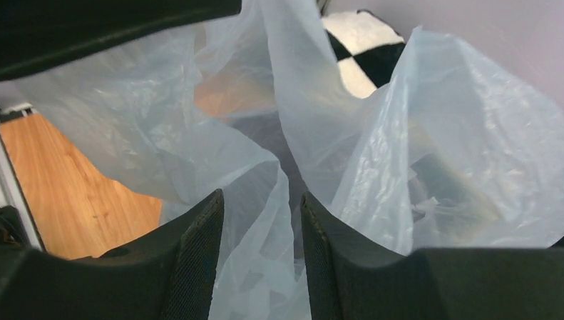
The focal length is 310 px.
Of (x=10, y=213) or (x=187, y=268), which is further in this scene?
(x=10, y=213)

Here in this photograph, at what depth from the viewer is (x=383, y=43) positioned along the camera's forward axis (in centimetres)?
49.9

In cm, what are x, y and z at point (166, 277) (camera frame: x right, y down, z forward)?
(-2.5, 2.5, 6.5)

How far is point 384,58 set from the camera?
0.474 meters

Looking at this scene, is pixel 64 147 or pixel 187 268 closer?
pixel 187 268

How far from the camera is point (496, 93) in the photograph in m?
0.141

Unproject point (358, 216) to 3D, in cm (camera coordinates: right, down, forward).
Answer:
(3.4, 2.5, 13.7)

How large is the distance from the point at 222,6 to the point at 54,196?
0.503 meters

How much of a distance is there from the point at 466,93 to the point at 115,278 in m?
0.158

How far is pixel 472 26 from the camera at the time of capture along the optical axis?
1.741 feet

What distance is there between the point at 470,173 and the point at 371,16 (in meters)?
0.527

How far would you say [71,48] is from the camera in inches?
2.94

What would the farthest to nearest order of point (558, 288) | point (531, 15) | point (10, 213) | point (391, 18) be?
point (391, 18) → point (531, 15) → point (10, 213) → point (558, 288)

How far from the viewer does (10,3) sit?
0.064m

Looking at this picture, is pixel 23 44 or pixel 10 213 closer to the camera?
pixel 23 44

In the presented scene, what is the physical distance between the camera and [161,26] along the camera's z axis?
87 millimetres

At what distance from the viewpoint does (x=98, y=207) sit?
468 millimetres

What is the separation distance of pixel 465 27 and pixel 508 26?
0.065m

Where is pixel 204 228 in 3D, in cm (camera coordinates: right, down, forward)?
(-2.6, 2.3, 10.1)

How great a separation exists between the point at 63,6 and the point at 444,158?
0.524 feet

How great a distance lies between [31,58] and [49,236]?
0.482m

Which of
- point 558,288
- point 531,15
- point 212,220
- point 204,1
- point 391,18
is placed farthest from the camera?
point 391,18

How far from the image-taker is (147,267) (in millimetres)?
57
